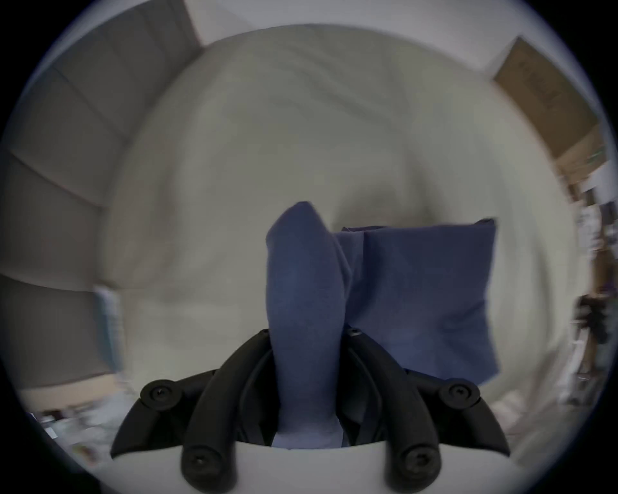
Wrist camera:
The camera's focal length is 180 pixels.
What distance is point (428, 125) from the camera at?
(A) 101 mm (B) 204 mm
(B)
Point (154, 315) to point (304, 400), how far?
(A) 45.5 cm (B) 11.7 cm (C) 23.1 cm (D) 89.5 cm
(C)
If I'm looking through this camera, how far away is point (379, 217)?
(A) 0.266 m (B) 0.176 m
(B)
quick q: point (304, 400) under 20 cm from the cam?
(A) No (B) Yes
(B)
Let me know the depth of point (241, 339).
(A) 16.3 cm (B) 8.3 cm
(A)
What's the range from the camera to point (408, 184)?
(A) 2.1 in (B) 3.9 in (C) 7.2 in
(C)
